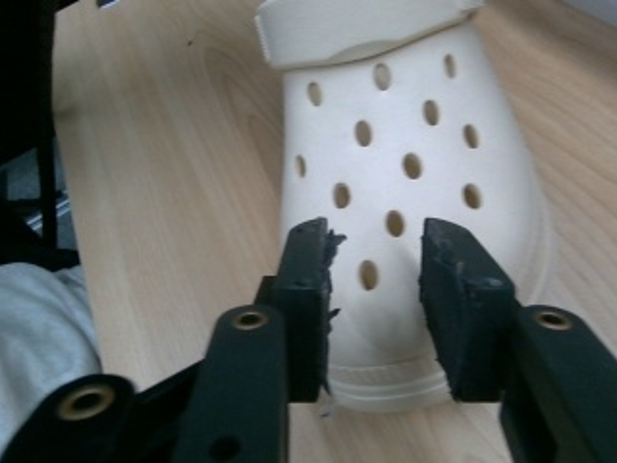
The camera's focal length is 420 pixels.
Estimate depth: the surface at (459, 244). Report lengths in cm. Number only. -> 8.8
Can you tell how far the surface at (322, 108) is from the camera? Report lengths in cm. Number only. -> 15.1
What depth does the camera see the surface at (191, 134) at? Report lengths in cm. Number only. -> 27.7
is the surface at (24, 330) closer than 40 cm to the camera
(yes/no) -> yes
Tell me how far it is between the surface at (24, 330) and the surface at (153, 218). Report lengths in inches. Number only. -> 3.6
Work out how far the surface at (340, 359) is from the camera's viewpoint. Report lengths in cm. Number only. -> 13.6
